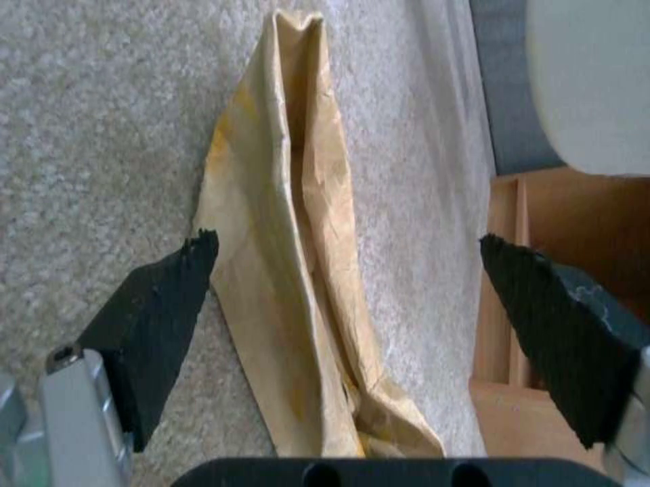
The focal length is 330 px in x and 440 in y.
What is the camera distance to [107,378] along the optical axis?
70mm

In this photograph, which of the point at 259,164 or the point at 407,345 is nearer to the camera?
the point at 259,164

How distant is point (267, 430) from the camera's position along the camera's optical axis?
167 millimetres

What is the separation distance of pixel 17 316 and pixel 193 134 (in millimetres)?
77

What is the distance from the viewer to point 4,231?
0.307 ft

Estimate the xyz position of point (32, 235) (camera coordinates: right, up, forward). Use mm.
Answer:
(-89, 2, 98)

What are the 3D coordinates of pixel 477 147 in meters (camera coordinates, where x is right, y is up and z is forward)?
(0.292, 0.141, 0.630)

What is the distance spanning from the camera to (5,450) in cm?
6.2

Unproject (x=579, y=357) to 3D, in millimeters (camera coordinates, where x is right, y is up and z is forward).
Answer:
(64, -21, 82)

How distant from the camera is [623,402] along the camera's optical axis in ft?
0.243

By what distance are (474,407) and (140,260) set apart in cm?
55.4

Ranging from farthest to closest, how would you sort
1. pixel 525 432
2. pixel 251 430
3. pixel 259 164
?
pixel 525 432 → pixel 251 430 → pixel 259 164

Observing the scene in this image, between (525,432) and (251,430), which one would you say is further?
(525,432)

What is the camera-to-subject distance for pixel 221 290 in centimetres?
14.4

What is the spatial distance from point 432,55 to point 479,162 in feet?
0.919

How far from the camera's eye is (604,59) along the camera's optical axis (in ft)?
0.874

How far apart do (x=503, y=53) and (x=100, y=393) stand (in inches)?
30.45

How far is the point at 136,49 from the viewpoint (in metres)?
0.124

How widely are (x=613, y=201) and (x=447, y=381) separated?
20.44 inches

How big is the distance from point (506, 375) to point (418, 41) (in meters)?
0.395

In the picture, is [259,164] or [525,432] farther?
[525,432]

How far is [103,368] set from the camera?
2.68 inches

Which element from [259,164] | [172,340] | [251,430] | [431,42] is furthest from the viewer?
[431,42]
